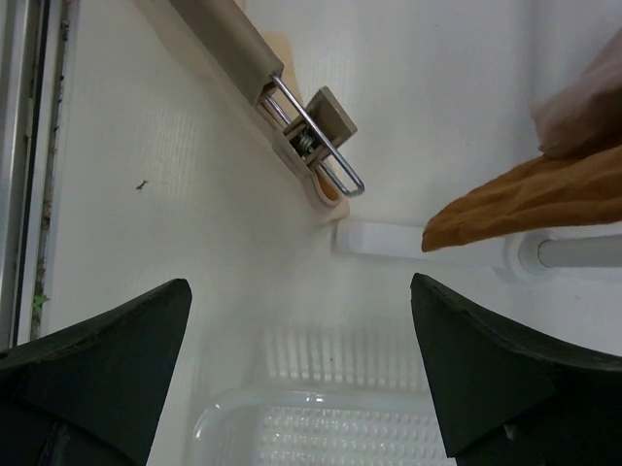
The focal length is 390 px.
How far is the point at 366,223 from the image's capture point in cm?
34.9

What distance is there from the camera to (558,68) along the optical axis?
387 mm

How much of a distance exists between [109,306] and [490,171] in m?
0.384

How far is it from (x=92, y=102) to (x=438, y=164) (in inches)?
12.99

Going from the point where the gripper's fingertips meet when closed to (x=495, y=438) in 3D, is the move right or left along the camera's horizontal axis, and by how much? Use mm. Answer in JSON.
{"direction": "right", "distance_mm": 44}

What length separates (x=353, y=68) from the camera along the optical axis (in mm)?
370

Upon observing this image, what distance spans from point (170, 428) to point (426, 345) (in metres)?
0.309

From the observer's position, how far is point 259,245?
1.175 ft

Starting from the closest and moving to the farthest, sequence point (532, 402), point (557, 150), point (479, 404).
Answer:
point (532, 402) < point (479, 404) < point (557, 150)

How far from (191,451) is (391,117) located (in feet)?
1.197

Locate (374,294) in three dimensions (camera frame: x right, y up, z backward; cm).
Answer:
(5.9, -5.6, -36.5)

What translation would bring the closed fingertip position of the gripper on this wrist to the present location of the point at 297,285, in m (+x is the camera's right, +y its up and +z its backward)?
(-0.009, -0.028, -0.211)

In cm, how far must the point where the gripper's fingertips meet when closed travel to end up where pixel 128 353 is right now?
6.6

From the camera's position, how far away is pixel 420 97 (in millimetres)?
374

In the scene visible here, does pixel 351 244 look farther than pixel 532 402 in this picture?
Yes

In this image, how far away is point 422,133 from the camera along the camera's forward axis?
37.4cm

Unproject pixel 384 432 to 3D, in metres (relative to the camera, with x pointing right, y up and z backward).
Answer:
(0.067, -0.186, -0.360)

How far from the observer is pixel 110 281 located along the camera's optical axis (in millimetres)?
346

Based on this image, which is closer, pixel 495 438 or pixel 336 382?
pixel 495 438

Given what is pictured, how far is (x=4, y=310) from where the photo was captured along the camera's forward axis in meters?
0.341

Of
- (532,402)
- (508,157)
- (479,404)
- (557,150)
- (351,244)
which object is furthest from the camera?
(508,157)

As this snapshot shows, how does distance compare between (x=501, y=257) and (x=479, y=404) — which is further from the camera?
(x=501, y=257)

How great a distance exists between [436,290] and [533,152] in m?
0.334

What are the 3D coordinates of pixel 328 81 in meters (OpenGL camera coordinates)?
(0.015, 0.148, -0.367)

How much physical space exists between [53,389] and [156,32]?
1.216ft

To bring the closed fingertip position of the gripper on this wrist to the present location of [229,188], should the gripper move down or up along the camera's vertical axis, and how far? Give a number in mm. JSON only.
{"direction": "up", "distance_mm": 63}

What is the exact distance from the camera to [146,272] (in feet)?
1.146
